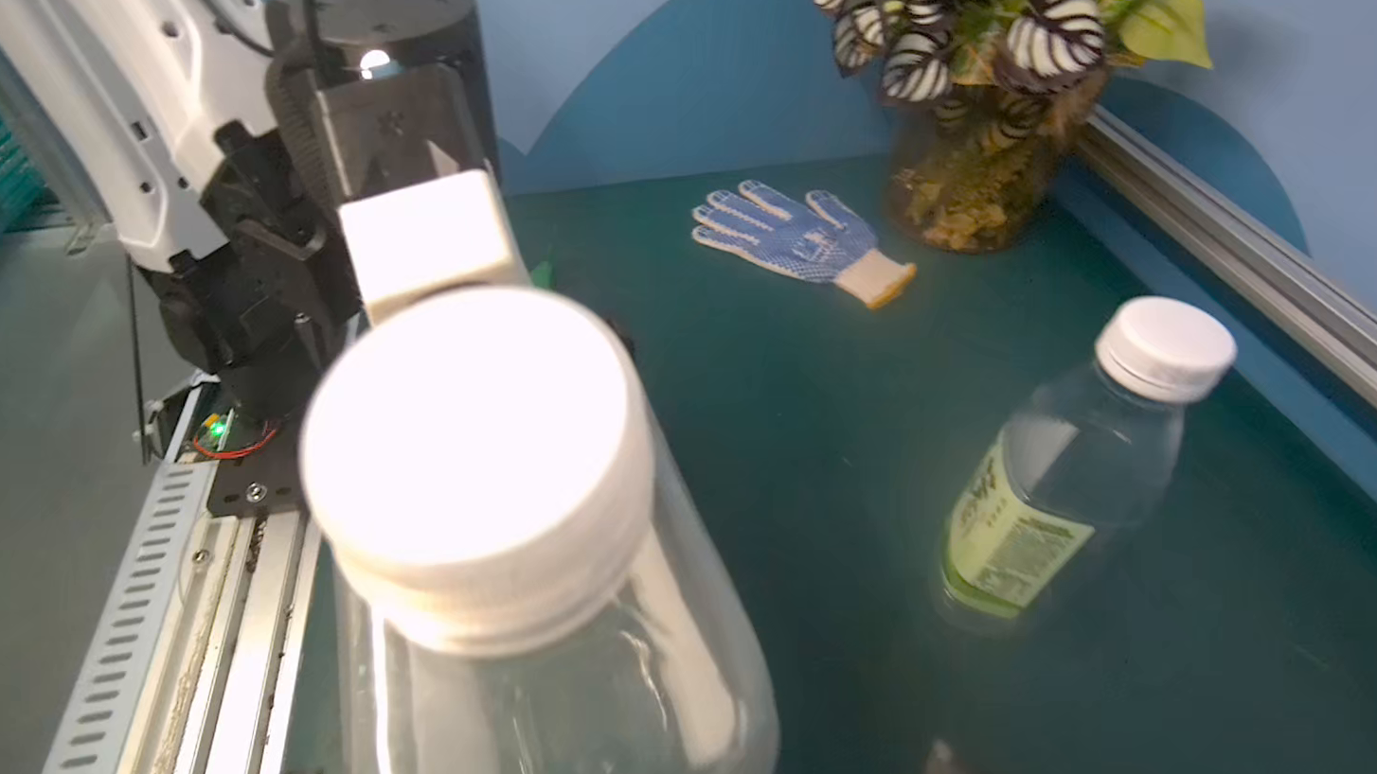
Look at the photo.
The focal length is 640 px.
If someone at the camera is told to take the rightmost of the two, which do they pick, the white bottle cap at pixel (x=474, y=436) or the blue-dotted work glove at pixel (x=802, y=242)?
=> the blue-dotted work glove
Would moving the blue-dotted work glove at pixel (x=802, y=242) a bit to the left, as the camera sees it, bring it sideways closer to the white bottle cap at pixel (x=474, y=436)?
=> yes
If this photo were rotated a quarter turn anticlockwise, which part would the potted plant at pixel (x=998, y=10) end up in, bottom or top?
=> top
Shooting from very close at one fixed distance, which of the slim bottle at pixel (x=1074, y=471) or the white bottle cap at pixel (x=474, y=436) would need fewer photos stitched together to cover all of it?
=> the white bottle cap
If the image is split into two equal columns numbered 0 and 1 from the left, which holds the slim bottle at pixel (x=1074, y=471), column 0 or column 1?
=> column 1
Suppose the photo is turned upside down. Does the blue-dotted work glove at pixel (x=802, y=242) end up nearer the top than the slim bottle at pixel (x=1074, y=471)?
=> no
